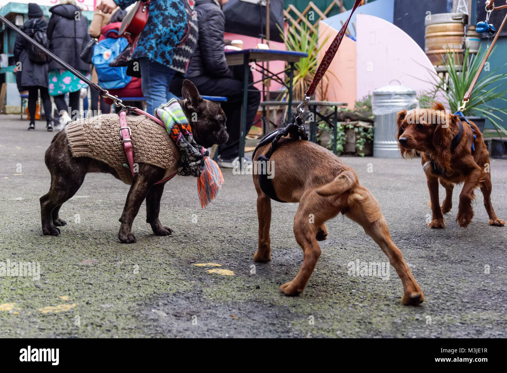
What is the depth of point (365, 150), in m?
8.812
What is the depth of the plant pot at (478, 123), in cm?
725.8
